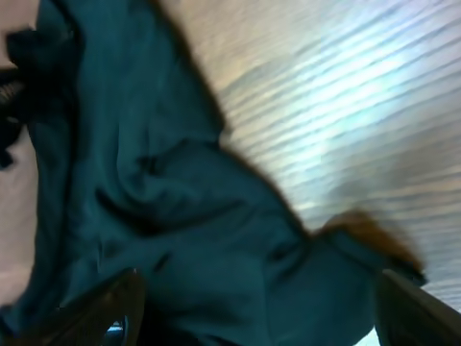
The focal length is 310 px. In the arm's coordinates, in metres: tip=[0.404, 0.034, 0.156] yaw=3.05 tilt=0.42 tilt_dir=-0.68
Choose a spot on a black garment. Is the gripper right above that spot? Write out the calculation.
Black garment: pixel (156, 206)
Going straight down, the gripper lands at: (330, 176)
Gap right in the image ≈ -0.156 m
Gap up in the image ≈ -0.037 m
Image right, in the arm's axes = (cos(yaw), sin(yaw)) = (cos(3.05), sin(3.05)) = (-0.996, 0.091)
Image up, in the arm's axes = (-sin(yaw), cos(yaw)) = (-0.091, -0.996)
Move = gap right × image right + gap up × image up = -0.156 × (-0.996, 0.091) + (-0.037) × (-0.091, -0.996) = (0.159, 0.023) m
Target = tip + move = (0.404, 0.034) + (0.159, 0.023) = (0.563, 0.057) m
Distance to move = √(0.159² + 0.023²) = 0.161 m
Lined up (within 0.02 m)? 0.161 ≥ 0.02, so no
